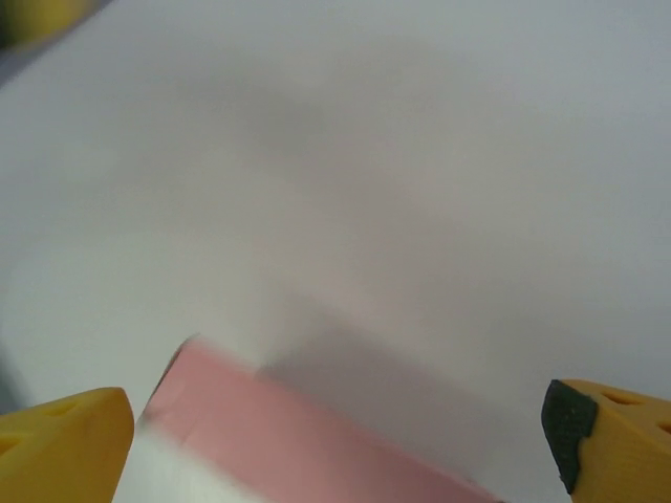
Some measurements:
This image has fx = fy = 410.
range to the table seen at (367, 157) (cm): 34.4
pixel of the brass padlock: Not in this picture
